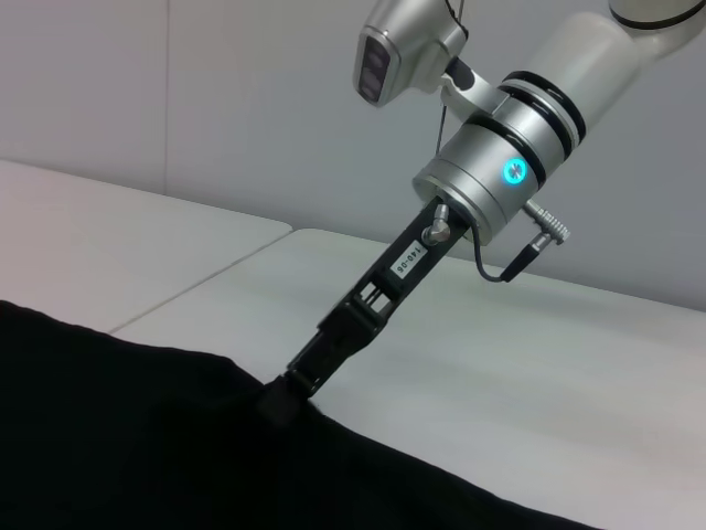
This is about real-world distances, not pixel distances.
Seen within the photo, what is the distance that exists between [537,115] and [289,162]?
20.41 inches

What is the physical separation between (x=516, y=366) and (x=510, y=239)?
0.930 ft

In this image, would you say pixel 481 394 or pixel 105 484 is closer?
pixel 105 484

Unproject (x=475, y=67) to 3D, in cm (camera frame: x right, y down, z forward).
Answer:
(14.9, -23.1, 77.8)

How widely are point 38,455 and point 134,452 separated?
5.2cm

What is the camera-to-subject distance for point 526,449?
45.7cm

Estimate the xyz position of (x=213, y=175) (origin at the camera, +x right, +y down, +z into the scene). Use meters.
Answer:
(-0.181, -0.128, 0.918)

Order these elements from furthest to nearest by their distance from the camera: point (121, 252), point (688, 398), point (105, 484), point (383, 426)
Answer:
1. point (121, 252)
2. point (688, 398)
3. point (383, 426)
4. point (105, 484)

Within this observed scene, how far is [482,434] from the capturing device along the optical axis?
46.7 centimetres

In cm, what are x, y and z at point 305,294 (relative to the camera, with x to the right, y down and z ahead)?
(-4.1, 2.6, 66.5)

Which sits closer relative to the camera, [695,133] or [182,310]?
[182,310]

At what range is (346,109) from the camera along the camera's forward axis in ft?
2.75

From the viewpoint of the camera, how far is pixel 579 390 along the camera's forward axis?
21.51 inches

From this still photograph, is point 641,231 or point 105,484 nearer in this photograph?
point 105,484

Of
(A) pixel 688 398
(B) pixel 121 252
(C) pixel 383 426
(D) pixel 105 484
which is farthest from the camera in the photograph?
(B) pixel 121 252

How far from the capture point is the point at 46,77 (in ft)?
3.08

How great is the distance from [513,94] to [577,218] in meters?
0.42

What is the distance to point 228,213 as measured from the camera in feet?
2.91

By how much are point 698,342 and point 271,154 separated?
54.4 centimetres

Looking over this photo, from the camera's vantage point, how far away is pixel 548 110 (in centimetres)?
40.2

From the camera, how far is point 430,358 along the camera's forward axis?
0.57m

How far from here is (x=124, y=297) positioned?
60.6 cm

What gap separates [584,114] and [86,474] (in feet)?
1.16
